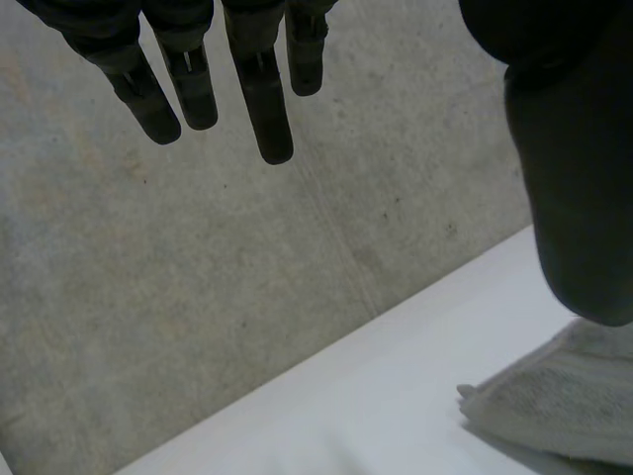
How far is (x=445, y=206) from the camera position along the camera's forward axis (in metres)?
0.737

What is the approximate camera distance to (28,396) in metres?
0.537

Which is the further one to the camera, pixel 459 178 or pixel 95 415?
pixel 459 178

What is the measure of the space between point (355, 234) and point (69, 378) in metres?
0.490

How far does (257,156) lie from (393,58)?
33.1cm

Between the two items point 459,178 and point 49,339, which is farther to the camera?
point 459,178

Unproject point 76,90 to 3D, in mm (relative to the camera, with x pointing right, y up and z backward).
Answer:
(-370, 231, -591)

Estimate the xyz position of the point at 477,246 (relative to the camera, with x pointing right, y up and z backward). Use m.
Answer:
(0.307, -0.012, -0.745)

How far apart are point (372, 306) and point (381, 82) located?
0.415 m

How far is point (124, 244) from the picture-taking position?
0.586 meters

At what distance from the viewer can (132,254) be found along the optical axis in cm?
58.8

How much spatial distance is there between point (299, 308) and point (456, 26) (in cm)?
64.7

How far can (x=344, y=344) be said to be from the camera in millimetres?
605

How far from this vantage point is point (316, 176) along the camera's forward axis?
67.6cm

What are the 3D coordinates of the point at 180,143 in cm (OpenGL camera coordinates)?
(-22.0, 15.6, -62.2)

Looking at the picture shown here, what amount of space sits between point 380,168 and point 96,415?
1.965 ft

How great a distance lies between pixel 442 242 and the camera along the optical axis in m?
0.728

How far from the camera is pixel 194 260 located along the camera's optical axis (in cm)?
61.1

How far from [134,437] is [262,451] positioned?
0.870 ft

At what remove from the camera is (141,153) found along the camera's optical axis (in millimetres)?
606
